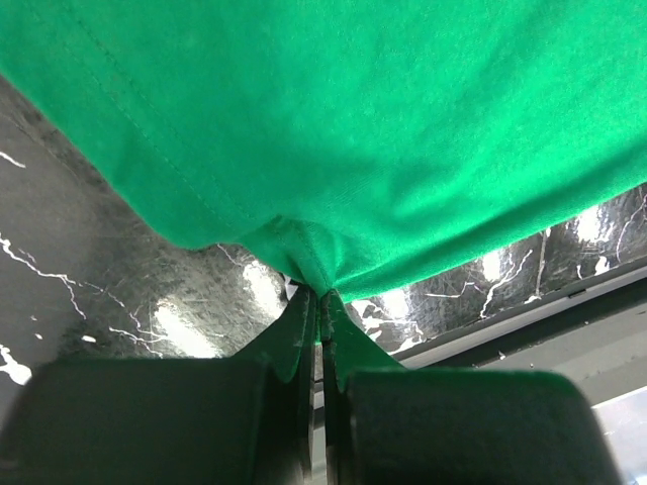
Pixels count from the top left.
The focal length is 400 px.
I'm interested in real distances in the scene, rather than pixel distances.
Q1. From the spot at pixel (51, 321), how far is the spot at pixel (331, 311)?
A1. About 9.6 centimetres

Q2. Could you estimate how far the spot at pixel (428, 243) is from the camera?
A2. About 14.4 centimetres

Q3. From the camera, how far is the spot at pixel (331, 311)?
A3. About 11.5 centimetres

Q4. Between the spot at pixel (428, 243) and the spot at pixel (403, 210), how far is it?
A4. About 2.1 centimetres

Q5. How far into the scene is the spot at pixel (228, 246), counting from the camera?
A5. About 12.9 centimetres

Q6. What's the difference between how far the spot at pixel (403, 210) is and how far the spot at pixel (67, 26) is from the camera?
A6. About 4.7 centimetres

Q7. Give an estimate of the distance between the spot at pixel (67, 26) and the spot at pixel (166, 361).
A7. About 8.5 centimetres

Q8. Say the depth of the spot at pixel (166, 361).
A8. About 3.5 centimetres

